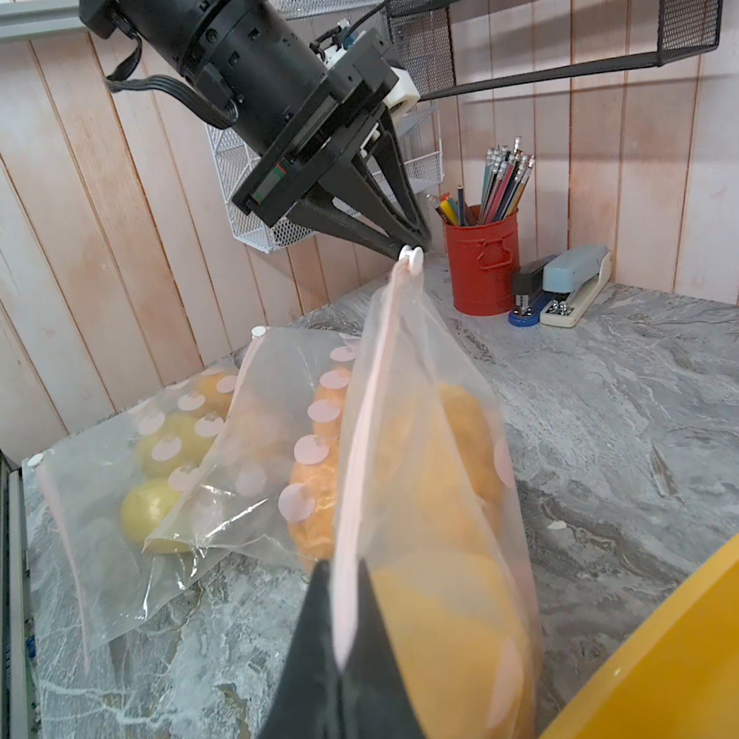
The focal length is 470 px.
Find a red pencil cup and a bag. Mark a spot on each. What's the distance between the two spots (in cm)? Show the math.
Red pencil cup: at (485, 249), depth ~ 59.6 cm
Bag: at (117, 473), depth ~ 42.0 cm
Gap across the image ~ 43.2 cm
Depth gap = 59.6 - 42.0 = 17.6 cm
Total distance = sqrt(gap across the image**2 + depth gap**2) = sqrt(43.2**2 + 17.6**2) = 46.6 cm
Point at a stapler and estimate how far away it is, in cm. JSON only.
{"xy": [578, 273], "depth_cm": 56.2}
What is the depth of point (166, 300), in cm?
69.9
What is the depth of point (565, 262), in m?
0.570
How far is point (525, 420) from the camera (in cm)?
44.5
